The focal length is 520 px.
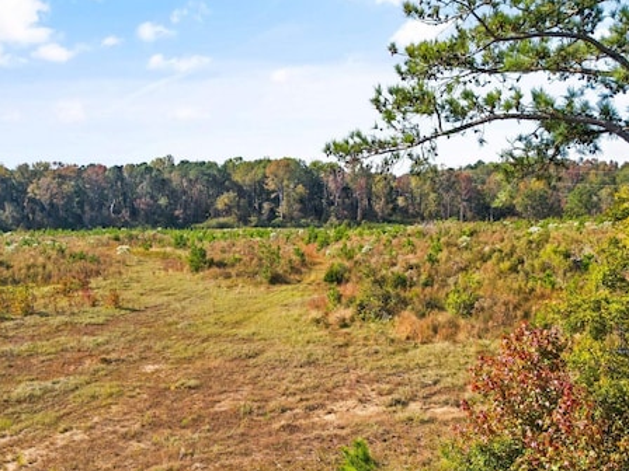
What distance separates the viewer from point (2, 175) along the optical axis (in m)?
74.8

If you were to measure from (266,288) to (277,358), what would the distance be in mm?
8738

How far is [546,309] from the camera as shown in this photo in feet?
17.0

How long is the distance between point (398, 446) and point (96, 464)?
4.15 meters

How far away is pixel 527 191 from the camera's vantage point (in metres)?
7.06

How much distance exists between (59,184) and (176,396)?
7618 centimetres

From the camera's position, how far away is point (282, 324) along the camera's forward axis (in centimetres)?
1432

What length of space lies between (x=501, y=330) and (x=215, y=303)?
364 inches

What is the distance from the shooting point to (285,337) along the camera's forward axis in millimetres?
13160

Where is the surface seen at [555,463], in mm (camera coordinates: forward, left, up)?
(3471, -1576, -1503)

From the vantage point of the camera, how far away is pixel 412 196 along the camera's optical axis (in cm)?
8143

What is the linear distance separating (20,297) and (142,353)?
6.56 metres

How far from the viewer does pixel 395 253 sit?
66.8ft

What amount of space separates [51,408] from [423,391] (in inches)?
257

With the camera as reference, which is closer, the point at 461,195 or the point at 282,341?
the point at 282,341

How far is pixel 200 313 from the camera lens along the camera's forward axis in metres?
16.0

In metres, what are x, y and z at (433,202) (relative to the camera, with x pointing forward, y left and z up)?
(70.15, -15.39, 4.17)

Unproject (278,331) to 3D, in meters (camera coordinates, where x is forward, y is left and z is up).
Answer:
(13.71, 0.95, -2.56)

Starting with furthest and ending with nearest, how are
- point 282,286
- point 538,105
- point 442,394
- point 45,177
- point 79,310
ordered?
point 45,177, point 282,286, point 79,310, point 442,394, point 538,105

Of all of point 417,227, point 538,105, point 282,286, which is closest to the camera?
point 538,105

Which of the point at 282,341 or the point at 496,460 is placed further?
the point at 282,341

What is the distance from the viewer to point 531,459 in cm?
371

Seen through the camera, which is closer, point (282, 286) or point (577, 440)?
point (577, 440)
